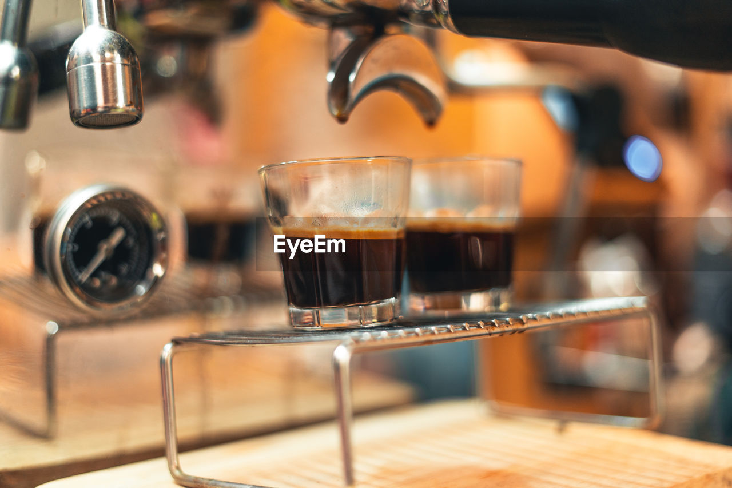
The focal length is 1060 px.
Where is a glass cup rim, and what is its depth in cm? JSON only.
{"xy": [332, 161], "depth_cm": 41.5}
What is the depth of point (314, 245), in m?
0.418
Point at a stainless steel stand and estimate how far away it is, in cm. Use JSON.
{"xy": [416, 338], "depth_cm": 39.4}
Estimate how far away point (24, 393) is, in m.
0.478
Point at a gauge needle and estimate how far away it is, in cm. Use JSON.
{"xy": [102, 253], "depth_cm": 48.5}
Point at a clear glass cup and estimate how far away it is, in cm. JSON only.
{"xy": [339, 237], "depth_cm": 41.7}
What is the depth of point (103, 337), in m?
0.541
